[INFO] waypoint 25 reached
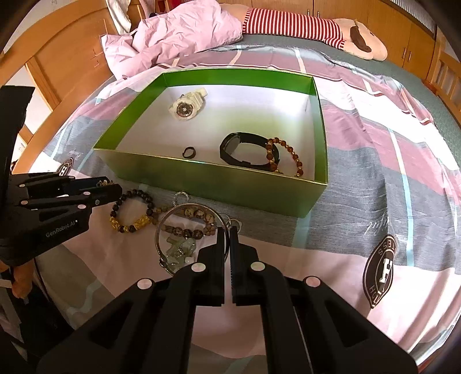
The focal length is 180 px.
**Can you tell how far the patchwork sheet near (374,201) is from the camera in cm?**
Maybe 16.9 cm.

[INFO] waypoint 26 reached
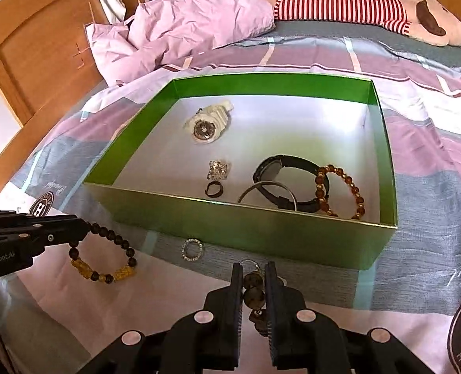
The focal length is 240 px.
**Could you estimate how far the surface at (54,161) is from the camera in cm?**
Roughly 42.1 cm from the viewpoint.

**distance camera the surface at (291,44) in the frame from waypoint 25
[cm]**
I'd say 54.0 cm.

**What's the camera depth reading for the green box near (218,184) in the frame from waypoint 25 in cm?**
I'd estimate 16.9 cm.

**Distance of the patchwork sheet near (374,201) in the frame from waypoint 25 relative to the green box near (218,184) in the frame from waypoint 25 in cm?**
Estimated: 19.8 cm.

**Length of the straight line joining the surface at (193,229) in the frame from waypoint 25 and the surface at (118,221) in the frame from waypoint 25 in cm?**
Just about 11.1 cm.

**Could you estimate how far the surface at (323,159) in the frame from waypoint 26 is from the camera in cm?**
The depth is 26.0 cm.

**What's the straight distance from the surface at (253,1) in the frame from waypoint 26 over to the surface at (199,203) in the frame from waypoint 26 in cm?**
Best guess: 70.7 cm.

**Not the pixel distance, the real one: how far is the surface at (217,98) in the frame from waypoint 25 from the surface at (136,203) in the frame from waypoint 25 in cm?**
Roughly 23.1 cm in a straight line.

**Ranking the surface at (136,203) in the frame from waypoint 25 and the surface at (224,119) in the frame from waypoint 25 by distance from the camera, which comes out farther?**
The surface at (224,119) in the frame from waypoint 25 sits farther back.

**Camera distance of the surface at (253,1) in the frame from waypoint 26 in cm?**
Estimated at 56.9 cm.

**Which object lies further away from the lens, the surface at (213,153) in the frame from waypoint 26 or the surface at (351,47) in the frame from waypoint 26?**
The surface at (351,47) in the frame from waypoint 26 lies farther out.

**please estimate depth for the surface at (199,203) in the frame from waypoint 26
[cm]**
16.6 cm from the camera.

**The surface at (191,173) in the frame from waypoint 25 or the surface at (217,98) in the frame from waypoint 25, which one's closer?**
The surface at (191,173) in the frame from waypoint 25 is closer.

